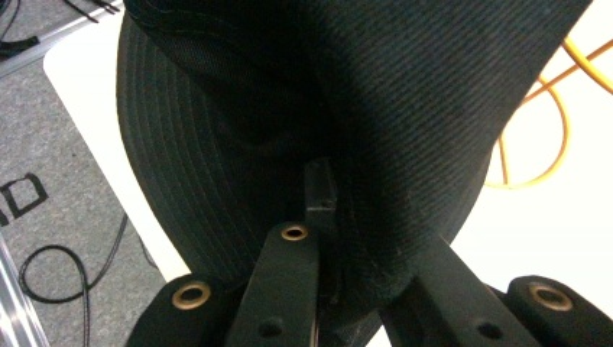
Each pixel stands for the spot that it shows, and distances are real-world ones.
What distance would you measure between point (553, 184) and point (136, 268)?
965 millimetres

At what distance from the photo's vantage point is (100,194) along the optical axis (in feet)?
3.061

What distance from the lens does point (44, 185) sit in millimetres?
937

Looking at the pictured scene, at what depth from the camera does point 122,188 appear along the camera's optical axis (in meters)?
0.328

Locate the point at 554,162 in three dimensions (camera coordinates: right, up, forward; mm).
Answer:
(271, 12, 340)

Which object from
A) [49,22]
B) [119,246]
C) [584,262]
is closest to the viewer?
[584,262]

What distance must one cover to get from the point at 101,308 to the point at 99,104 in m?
0.756

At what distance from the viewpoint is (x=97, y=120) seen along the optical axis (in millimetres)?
347

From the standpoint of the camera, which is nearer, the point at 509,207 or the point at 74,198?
the point at 509,207

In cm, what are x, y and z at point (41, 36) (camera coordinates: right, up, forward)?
(-90.1, 46.6, 105.9)

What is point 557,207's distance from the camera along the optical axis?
12.98 inches

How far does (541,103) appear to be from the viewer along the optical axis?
0.357 meters

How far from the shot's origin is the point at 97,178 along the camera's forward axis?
37.15 inches

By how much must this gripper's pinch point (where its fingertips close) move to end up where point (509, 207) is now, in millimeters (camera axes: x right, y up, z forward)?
(204, -28, 215)

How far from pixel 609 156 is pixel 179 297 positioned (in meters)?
0.457

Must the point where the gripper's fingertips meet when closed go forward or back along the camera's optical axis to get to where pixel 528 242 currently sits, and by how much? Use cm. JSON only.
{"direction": "forward", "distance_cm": 20.7}

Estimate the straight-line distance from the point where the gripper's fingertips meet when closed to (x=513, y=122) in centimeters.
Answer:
33.3

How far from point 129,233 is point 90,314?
0.234 meters

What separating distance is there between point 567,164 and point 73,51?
0.576m

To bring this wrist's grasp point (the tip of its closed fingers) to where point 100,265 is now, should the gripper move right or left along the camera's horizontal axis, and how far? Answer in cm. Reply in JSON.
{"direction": "left", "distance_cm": 59.6}

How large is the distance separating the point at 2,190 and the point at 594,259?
135.2 centimetres

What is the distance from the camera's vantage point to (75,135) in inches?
38.43

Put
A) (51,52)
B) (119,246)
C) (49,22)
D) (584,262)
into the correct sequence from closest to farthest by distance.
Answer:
(584,262) → (51,52) → (119,246) → (49,22)

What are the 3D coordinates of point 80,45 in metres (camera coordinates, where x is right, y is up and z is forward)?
(-0.268, 0.152, 0.368)

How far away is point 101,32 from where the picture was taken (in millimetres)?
373

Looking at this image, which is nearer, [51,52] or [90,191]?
[51,52]

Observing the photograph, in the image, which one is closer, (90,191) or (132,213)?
(132,213)
